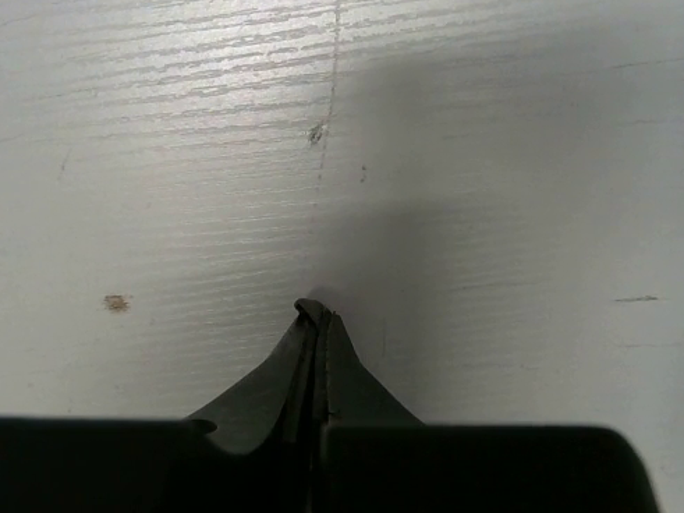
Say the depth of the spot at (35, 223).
About 0.148 meters.
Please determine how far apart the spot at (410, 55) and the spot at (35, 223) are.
About 0.108 meters.
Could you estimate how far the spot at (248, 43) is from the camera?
About 0.133 meters.
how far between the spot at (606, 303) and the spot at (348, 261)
About 0.071 meters.
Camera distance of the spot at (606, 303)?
About 0.148 meters.
